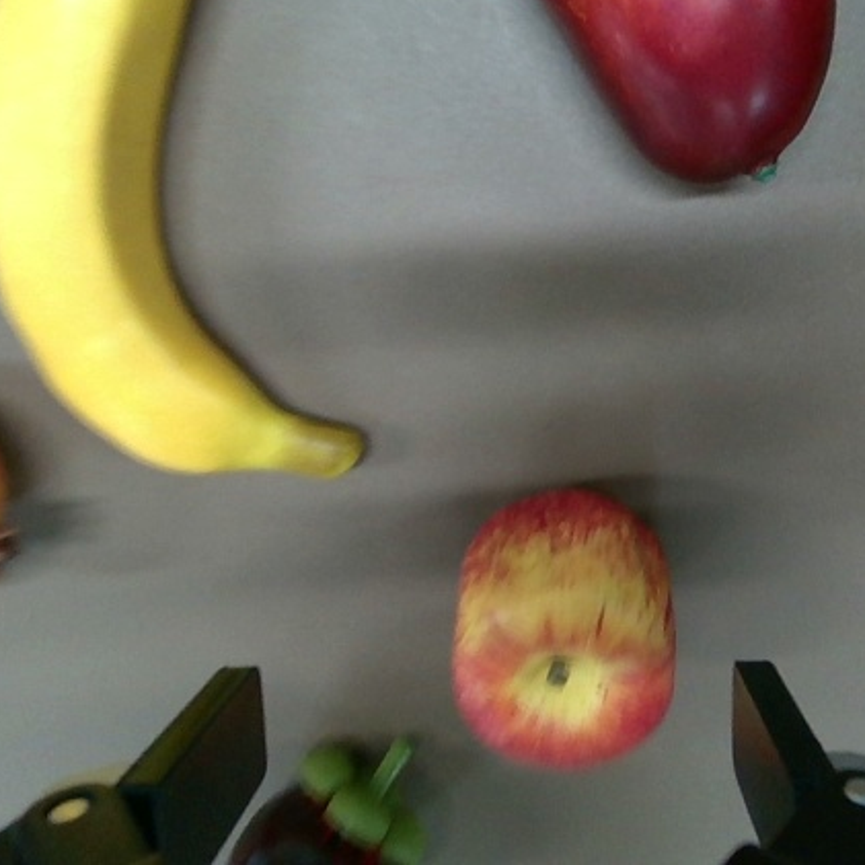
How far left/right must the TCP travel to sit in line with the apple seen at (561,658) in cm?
1.3 cm right.
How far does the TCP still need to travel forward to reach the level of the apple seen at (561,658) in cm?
4.6 cm.
